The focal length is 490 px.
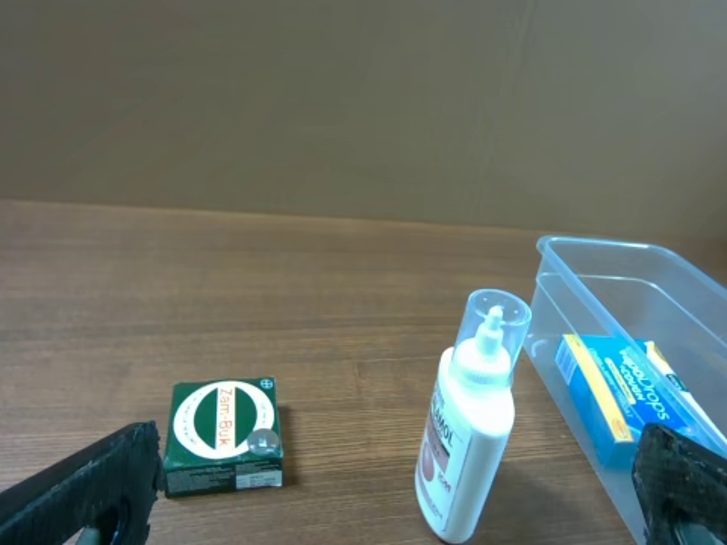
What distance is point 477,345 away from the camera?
0.715 ft

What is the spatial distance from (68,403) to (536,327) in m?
0.34

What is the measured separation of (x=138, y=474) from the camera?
91mm

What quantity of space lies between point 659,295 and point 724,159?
359 millimetres

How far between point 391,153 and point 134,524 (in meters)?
0.53

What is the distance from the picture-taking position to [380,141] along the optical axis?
0.57m

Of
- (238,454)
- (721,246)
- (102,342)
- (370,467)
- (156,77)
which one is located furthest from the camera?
(721,246)

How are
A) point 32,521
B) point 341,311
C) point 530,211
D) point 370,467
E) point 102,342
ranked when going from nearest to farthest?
point 32,521
point 370,467
point 102,342
point 341,311
point 530,211

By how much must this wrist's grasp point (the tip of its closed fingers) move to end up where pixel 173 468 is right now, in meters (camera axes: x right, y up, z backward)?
(-0.105, -0.068, -0.168)

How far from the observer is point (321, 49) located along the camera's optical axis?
51.0 cm

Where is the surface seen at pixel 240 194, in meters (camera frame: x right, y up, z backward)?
(-0.143, 0.091, -0.587)

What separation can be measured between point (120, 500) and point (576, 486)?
0.30 metres

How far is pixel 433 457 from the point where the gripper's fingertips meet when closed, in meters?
0.17

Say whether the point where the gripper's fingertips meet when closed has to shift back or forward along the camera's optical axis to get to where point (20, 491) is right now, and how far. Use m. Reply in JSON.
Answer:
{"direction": "back", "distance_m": 0.025}

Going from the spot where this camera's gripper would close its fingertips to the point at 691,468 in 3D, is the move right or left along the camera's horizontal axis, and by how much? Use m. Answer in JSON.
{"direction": "right", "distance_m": 0.046}

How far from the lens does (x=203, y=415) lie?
0.29 m

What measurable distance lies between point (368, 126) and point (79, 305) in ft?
1.10

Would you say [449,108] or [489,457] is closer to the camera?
[489,457]

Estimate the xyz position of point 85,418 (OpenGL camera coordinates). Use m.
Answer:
(-0.171, -0.090, -0.315)

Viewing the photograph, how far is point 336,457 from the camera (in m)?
0.31

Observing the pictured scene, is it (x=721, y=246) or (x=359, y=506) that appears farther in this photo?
(x=721, y=246)

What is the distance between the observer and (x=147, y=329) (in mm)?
398

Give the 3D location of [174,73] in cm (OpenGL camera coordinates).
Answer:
(-18.9, 20.1, -51.0)

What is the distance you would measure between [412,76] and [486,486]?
0.43 m

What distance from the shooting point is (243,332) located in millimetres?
406

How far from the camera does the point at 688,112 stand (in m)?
0.58
